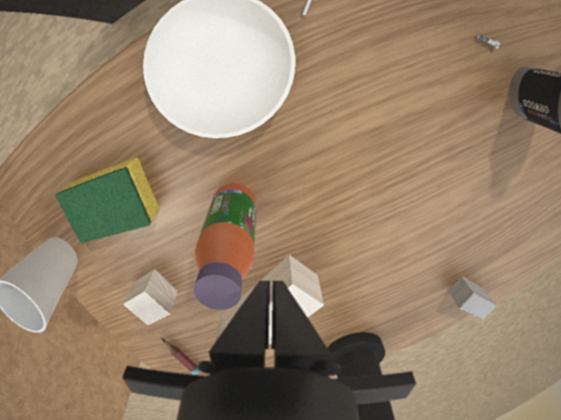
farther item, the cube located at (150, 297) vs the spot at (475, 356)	the spot at (475, 356)
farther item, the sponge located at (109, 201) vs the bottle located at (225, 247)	the sponge
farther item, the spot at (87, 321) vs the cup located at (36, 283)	the spot at (87, 321)
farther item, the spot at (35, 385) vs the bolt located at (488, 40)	the spot at (35, 385)
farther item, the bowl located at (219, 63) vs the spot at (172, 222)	the spot at (172, 222)
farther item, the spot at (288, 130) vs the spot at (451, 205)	the spot at (451, 205)
